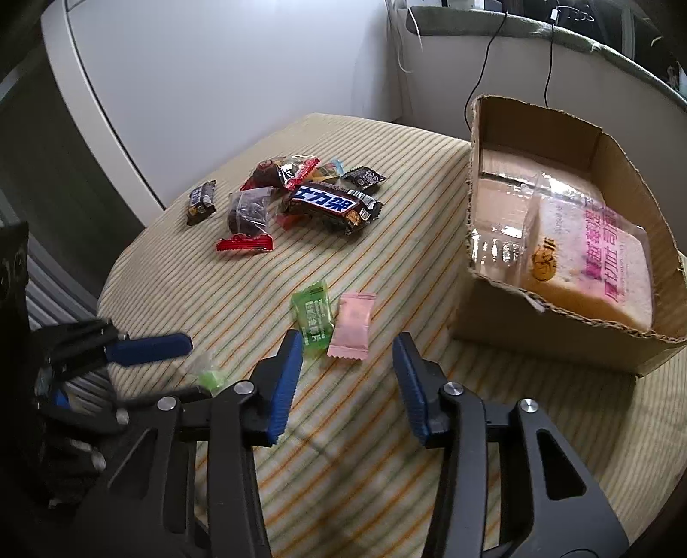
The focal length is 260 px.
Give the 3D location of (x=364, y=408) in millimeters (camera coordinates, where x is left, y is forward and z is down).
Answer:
(-10, 126, 72)

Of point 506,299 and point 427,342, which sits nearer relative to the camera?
point 506,299

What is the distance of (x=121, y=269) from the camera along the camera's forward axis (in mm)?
252

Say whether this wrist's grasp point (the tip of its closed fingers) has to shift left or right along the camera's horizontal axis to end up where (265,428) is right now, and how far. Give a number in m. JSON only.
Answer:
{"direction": "left", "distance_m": 0.023}

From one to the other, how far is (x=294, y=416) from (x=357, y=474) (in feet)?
0.16

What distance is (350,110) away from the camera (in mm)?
504

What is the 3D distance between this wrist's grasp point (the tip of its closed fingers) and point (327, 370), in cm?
2.6

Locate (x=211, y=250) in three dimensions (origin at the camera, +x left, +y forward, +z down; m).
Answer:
(0.127, 0.227, -0.020)

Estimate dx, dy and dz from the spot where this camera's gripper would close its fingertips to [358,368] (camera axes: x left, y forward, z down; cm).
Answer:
(-0.6, 1.2, 1.7)

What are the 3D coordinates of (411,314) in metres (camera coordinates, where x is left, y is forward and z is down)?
(-0.040, 0.157, 0.026)

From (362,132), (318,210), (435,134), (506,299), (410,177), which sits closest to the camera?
(506,299)

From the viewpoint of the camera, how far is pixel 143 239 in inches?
11.05

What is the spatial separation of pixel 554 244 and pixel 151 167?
447mm

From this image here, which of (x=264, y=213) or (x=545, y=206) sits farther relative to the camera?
(x=264, y=213)

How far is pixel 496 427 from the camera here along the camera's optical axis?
6.1cm

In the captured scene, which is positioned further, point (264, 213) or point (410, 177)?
point (410, 177)

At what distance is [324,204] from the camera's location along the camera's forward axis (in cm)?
20.0

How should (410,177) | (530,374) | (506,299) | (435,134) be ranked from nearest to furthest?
(506,299)
(530,374)
(410,177)
(435,134)

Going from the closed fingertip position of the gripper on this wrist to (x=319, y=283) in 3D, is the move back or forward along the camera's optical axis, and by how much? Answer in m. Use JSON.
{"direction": "forward", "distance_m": 0.051}

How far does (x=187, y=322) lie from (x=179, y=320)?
1.1 centimetres

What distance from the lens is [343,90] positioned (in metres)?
0.46

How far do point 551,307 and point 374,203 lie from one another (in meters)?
0.16

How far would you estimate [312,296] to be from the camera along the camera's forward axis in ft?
0.57

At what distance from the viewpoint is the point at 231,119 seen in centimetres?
33.9

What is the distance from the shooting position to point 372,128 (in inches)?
12.53

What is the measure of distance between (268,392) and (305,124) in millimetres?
406

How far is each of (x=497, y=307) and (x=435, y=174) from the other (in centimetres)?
17.7
